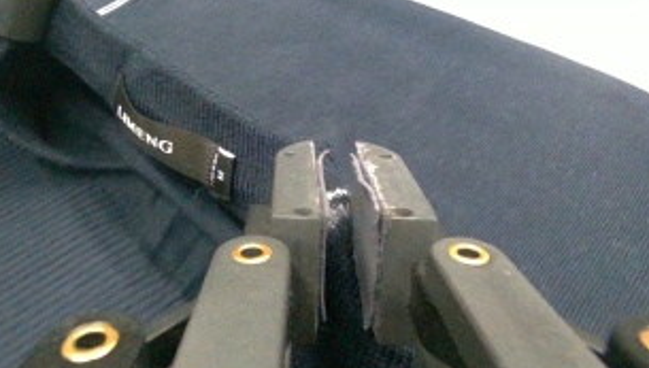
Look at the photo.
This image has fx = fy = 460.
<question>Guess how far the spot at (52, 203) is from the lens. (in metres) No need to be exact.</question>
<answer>0.19 metres</answer>
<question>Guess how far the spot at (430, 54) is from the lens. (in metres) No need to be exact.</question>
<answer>0.29 metres</answer>
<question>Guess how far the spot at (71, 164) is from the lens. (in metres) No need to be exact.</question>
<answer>0.19 metres</answer>
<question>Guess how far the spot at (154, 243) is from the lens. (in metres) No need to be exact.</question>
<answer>0.18 metres</answer>
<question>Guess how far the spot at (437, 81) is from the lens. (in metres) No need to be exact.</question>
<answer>0.27 metres</answer>
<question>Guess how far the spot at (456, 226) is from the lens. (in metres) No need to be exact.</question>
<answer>0.19 metres</answer>
